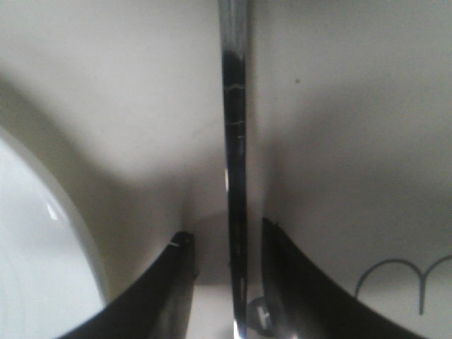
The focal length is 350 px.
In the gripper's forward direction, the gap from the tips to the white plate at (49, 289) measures 7mm.
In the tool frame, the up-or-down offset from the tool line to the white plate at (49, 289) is 19mm down.
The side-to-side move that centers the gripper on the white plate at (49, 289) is 67mm to the left.
